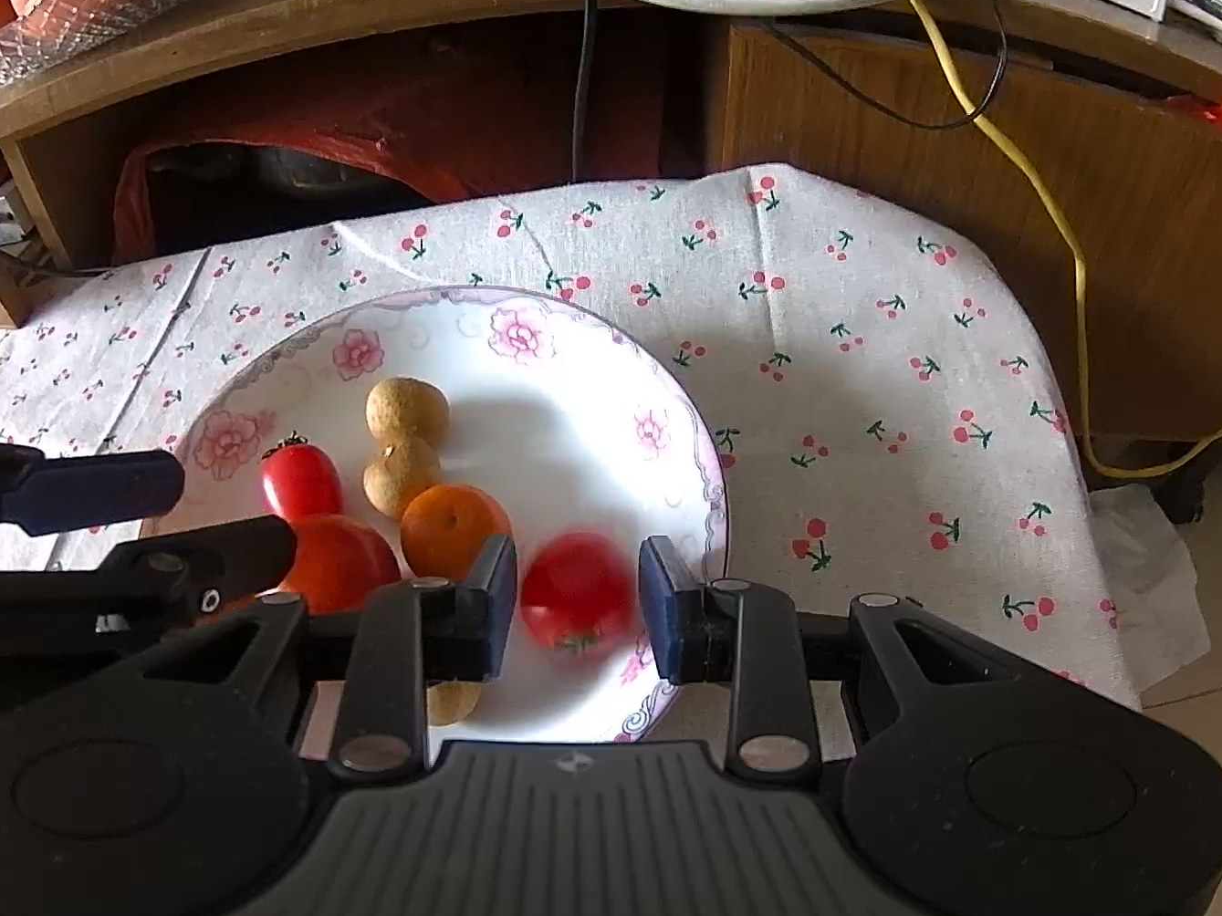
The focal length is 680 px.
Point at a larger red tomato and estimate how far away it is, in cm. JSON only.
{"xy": [339, 561], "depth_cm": 16.9}
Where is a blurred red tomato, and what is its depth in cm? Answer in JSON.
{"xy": [577, 589], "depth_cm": 17.0}
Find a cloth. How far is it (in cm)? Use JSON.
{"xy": [889, 352], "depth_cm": 24.2}
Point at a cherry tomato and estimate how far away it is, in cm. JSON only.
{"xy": [300, 480], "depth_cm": 20.2}
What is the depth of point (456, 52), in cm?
36.3
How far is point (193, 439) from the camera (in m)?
0.211
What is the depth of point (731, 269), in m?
0.270
